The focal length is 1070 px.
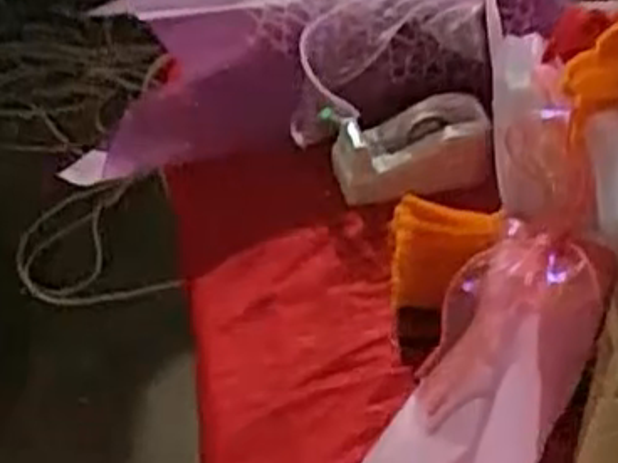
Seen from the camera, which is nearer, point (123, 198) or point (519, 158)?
point (519, 158)

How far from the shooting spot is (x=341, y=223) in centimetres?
65.6

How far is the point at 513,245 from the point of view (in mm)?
522

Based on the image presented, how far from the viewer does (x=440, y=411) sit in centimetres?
49.6

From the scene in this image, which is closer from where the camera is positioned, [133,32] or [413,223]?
[413,223]

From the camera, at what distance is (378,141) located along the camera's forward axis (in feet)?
2.253

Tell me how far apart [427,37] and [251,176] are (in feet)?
0.489

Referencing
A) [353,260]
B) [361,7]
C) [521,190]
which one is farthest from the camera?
[361,7]

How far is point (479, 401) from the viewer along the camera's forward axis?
19.12 inches

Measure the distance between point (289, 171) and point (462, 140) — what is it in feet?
0.396

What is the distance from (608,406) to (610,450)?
0.070ft

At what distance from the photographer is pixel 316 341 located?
1.979ft

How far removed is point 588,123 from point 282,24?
0.843ft

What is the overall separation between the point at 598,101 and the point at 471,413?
163mm

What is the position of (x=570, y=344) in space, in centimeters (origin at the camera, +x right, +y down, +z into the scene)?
(12.2, 5.3, 49.2)

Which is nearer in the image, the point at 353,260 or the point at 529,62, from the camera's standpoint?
the point at 529,62

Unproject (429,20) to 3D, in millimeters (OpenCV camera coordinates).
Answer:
(79, -137, 702)

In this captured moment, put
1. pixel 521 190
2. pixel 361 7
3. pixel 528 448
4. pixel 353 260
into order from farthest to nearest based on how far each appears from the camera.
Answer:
pixel 361 7 → pixel 353 260 → pixel 521 190 → pixel 528 448

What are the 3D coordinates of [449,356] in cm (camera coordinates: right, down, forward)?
(6.8, 6.1, 51.6)

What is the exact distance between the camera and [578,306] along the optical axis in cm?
49.7

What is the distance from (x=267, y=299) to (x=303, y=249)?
43 millimetres

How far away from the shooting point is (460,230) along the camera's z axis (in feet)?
1.862

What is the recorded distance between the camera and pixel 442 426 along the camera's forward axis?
0.489 m
